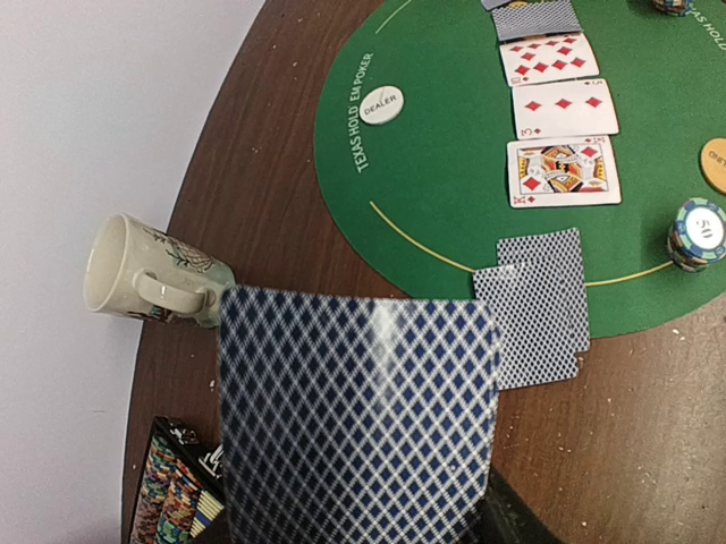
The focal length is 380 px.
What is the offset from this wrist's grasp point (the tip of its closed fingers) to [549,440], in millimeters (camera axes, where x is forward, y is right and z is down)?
(128, 116, 53)

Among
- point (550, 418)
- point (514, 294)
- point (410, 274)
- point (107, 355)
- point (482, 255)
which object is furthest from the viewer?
point (107, 355)

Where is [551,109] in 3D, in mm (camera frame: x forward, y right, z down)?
(269, 146, -143)

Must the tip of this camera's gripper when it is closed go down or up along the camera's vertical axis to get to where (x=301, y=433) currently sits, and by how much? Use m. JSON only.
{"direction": "up", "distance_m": 0.024}

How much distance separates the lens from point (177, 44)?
17.57 inches

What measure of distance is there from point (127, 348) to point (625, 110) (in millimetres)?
625

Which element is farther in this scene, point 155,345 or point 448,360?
point 155,345

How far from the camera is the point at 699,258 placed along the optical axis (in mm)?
172

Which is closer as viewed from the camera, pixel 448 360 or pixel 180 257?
pixel 448 360

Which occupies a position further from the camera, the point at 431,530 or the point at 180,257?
the point at 180,257

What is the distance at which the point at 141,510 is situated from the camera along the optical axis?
1.047 ft

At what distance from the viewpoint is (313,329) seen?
0.07 metres

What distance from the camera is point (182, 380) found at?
0.39m

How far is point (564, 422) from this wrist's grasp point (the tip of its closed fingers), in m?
0.18

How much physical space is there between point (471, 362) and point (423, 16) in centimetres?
43.8

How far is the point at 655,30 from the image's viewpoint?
239mm

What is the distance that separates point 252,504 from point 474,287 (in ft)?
0.73

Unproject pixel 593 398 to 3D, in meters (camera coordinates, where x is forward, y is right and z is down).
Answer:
(0.215, 0.145, 0.076)

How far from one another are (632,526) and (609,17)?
0.43 meters

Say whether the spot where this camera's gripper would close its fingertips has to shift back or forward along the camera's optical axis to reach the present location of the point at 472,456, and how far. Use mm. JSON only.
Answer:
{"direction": "back", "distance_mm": 23}

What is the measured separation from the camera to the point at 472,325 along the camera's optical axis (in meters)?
0.07

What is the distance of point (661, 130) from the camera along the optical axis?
0.738 ft

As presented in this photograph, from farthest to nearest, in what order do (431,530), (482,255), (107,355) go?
(107,355) > (482,255) > (431,530)

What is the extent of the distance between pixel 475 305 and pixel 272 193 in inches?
14.09

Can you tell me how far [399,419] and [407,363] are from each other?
11 millimetres

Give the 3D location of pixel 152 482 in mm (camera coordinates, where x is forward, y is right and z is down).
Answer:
(321, -236, 212)

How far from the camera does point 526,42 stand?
0.29 m
